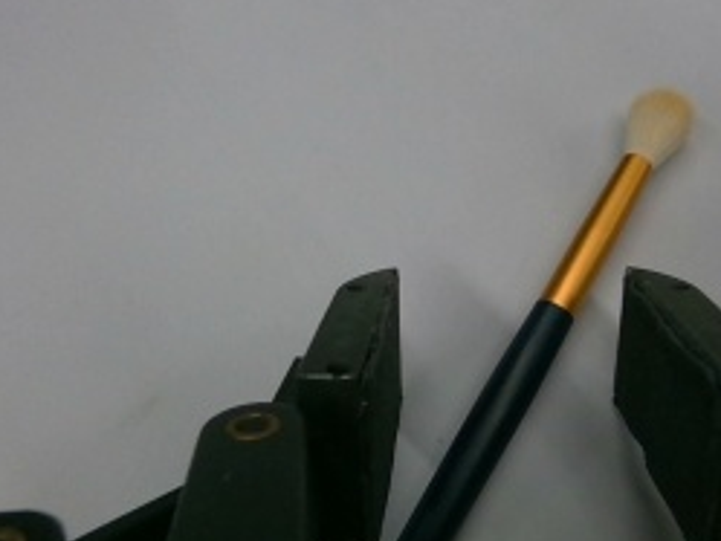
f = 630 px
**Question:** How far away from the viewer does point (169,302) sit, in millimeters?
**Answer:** Roughly 125 millimeters

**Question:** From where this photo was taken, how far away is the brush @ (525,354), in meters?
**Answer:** Roughly 0.105 meters

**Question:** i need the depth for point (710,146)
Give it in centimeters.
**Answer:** Roughly 11.6 centimeters

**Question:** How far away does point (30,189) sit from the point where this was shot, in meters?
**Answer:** Roughly 0.143 meters

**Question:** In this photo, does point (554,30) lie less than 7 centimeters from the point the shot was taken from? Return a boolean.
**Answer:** False

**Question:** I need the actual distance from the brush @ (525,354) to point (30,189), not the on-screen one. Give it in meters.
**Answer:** Roughly 0.108 meters

